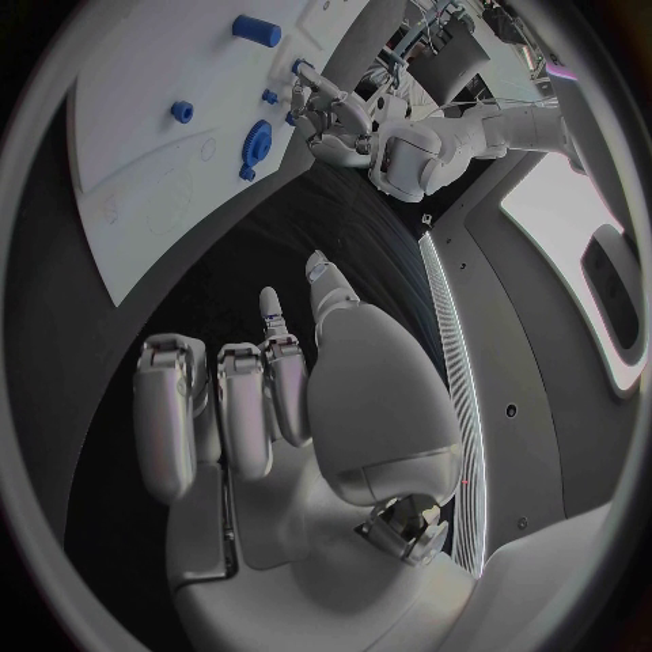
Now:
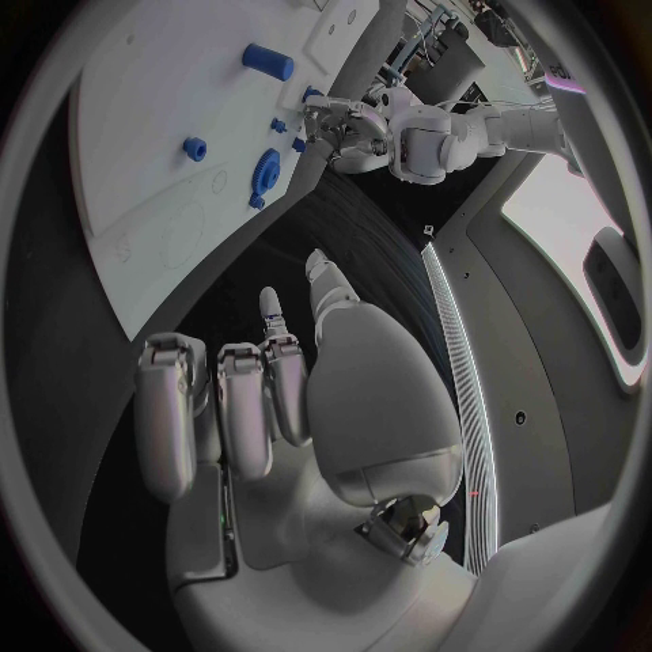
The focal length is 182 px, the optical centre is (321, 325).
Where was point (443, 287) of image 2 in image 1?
[439, 277]
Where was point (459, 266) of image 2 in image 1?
[456, 257]
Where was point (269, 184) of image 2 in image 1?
[260, 155]
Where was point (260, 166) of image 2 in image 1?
[250, 136]
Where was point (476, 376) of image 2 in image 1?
[469, 369]
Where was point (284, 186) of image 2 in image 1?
[277, 161]
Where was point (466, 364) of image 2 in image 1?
[459, 356]
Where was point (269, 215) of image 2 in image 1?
[262, 189]
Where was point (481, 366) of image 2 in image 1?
[474, 357]
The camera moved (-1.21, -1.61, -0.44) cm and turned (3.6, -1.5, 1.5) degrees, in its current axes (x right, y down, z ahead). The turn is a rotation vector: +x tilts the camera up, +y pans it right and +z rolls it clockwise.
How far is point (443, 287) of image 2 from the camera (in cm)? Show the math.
Match in image 1: (439, 277)
Lens distortion: too large to triangulate
Depth by eye: about 190.8 cm
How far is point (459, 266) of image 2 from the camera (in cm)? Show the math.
Match in image 1: (456, 257)
Lens distortion: too large to triangulate
Depth by eye: about 186.9 cm
